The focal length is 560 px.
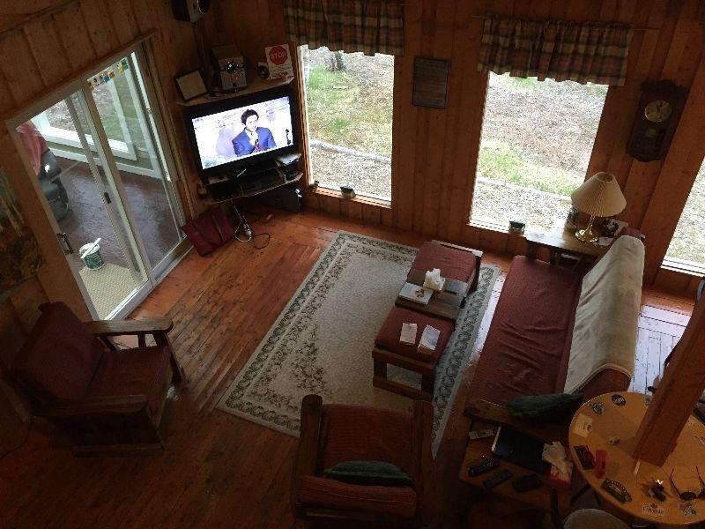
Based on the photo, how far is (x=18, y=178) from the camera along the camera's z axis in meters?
3.56

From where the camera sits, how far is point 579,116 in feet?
14.9

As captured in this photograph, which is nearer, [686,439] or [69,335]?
[686,439]

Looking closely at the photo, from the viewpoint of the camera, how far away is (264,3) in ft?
16.1

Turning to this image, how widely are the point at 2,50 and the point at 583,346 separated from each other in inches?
155

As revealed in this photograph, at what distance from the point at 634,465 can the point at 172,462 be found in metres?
2.79

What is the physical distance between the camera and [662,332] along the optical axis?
4590 mm

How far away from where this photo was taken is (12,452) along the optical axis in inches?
151

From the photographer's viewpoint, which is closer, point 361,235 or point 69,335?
point 69,335

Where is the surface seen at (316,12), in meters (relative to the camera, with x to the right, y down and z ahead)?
(-0.30, -2.08, 4.66)

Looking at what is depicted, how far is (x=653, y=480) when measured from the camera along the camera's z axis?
2.62m

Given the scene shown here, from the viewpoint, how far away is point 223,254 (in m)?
5.51

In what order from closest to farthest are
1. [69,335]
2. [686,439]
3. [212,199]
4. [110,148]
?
[686,439]
[69,335]
[110,148]
[212,199]

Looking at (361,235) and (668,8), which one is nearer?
(668,8)

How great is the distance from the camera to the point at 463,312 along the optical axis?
4.84 metres

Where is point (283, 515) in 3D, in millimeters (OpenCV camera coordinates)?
(-425, 1541, 3465)

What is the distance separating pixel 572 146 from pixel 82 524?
4.54m

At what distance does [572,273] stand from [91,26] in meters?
3.99

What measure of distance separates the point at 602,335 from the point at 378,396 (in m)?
1.61

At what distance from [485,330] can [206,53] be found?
346cm

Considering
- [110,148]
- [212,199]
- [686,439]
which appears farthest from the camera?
[212,199]

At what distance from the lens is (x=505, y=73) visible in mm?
4434

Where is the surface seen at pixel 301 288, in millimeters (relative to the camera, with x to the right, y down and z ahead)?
(-456, 218, 5074)
